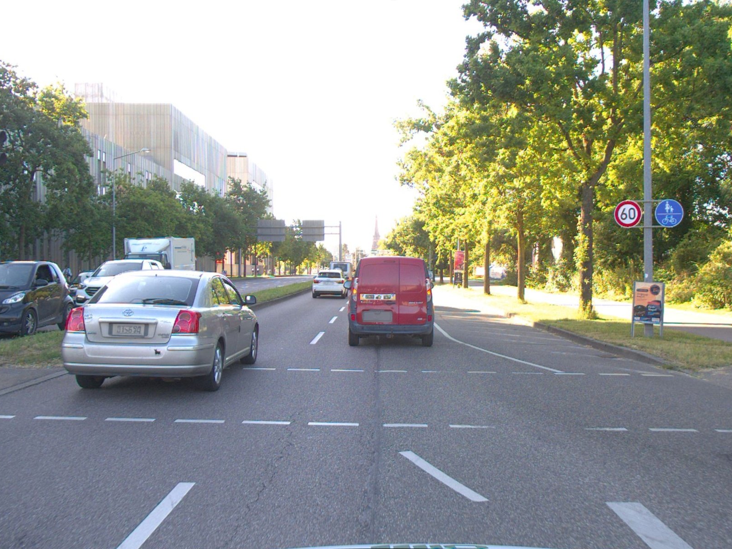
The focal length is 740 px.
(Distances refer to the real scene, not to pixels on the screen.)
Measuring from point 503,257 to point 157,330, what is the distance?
65895 mm

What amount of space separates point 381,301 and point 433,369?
108 inches

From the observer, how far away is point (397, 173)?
51.8 metres

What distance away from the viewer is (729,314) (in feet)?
72.9

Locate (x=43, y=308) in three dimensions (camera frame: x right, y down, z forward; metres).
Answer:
(-6.94, 0.69, 16.16)

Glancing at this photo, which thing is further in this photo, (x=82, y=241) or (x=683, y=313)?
(x=82, y=241)

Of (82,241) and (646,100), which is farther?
(82,241)

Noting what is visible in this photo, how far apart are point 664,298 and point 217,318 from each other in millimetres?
25399

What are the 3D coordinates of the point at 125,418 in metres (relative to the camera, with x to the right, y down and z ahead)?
(-2.51, 1.44, 7.81)

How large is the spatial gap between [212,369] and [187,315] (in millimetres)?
1006

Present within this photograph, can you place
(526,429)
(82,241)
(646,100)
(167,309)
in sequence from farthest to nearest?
(82,241)
(646,100)
(167,309)
(526,429)

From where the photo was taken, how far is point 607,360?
43.7ft

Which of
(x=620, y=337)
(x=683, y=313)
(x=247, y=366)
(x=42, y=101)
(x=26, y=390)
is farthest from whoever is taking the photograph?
(x=42, y=101)

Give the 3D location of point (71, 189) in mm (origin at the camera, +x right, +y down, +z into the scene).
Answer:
(-17076, -4675, 43372)

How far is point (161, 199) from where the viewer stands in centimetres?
6133

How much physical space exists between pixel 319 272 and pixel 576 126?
18225 millimetres

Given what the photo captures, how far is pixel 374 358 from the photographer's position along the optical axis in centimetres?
1316

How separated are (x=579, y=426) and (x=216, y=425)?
148 inches

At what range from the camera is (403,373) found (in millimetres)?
11277

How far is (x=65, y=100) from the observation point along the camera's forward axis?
4210cm

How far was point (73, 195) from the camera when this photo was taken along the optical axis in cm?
4035

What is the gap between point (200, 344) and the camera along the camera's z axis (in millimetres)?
8373

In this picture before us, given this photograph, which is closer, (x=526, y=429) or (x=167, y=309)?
(x=526, y=429)
